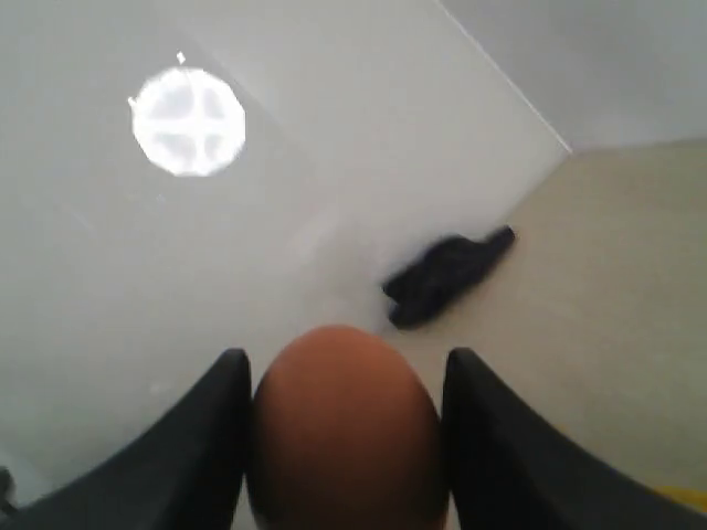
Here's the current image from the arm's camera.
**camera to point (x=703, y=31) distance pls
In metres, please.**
About 0.468 metres.

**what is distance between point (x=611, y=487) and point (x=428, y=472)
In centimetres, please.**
About 3.8 centimetres.

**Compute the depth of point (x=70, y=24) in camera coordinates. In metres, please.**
About 0.649 metres.

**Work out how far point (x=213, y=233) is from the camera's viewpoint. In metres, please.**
About 0.732 metres.

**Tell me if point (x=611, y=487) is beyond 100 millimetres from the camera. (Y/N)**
N.

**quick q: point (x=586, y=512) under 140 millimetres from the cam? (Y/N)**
Y.

